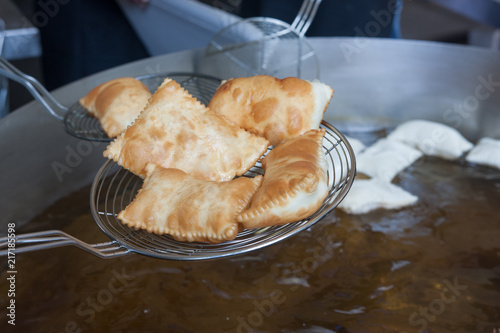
The camera is separated from the white dough piece at pixel (432, 138) by 83.2 centimeters.
From where the picture was taken, the golden fried empanada at pixel (186, 139) is about 58.1 centimeters away.
